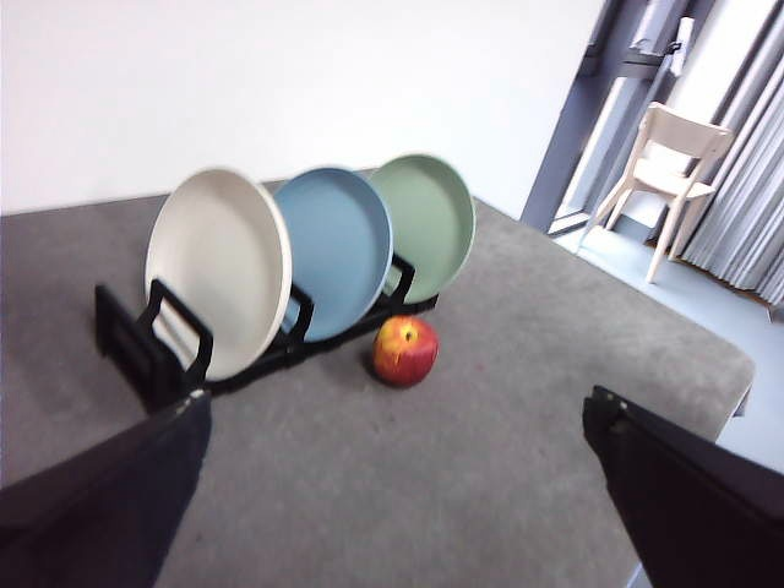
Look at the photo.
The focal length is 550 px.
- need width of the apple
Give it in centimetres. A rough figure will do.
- 7 cm
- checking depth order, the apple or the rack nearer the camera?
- The rack
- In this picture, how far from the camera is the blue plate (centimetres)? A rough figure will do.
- 65 cm
